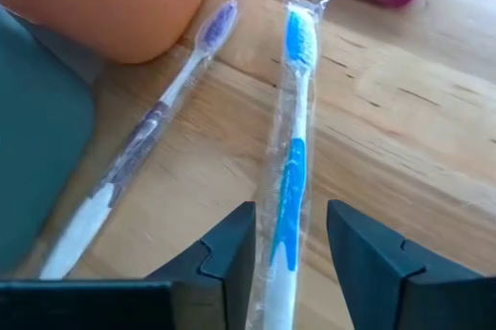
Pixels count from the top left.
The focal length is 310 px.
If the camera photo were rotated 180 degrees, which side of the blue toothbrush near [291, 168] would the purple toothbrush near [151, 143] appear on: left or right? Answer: Right.
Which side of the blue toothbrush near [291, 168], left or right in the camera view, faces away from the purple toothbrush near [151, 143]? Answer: Right.
